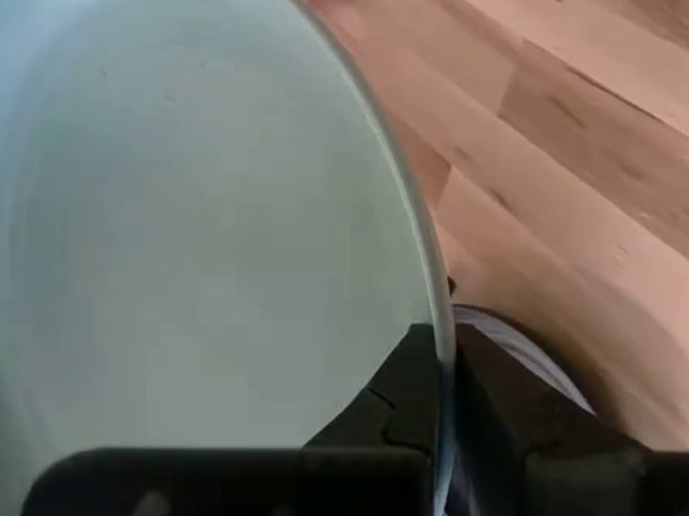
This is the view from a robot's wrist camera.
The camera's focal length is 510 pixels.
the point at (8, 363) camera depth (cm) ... 19.7
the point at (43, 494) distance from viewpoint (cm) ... 3.9
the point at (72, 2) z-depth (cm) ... 15.1
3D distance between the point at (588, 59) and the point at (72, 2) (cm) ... 20.2
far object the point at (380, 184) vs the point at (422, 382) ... point at (380, 184)
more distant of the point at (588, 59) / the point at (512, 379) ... point at (588, 59)
